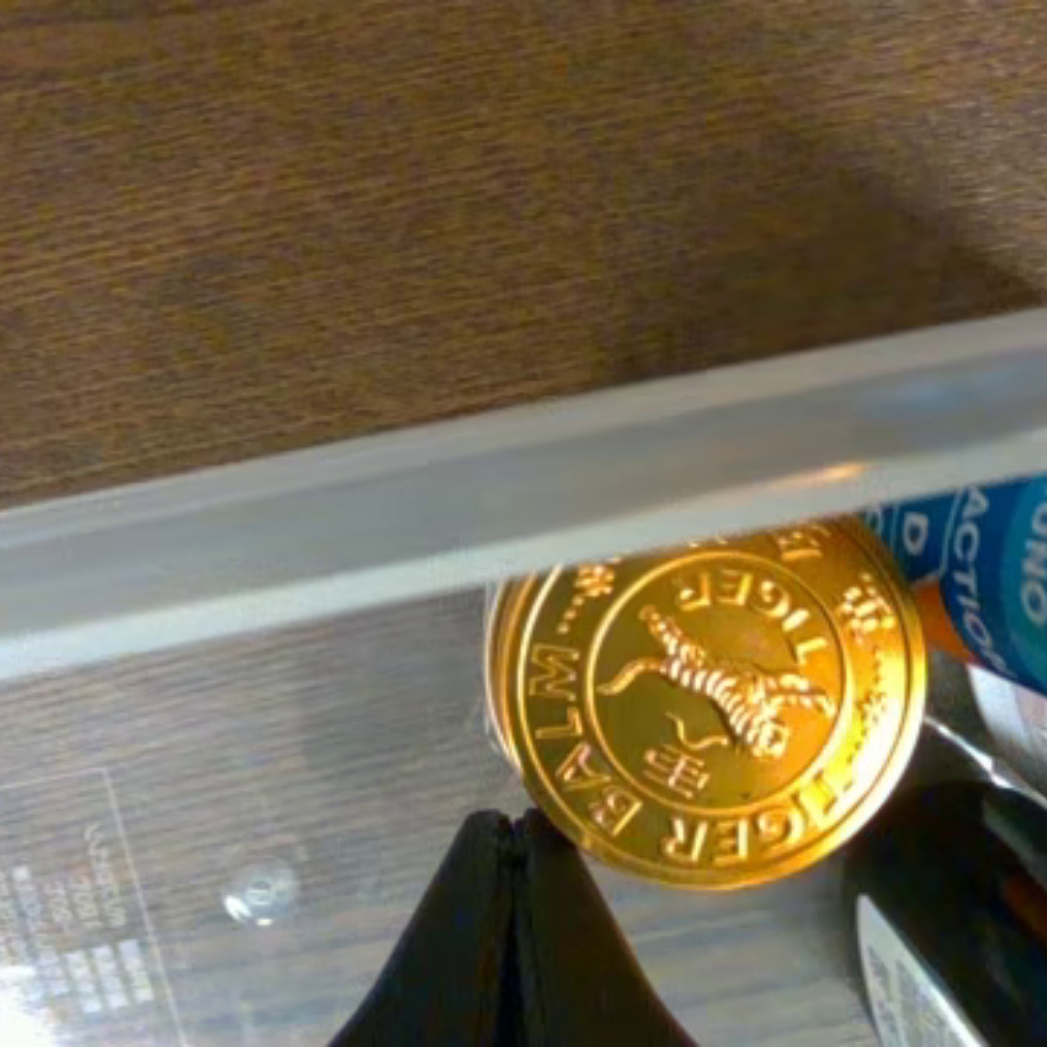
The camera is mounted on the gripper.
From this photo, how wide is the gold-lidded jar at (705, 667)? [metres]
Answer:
0.041 m
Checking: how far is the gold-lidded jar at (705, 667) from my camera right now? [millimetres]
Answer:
90 mm
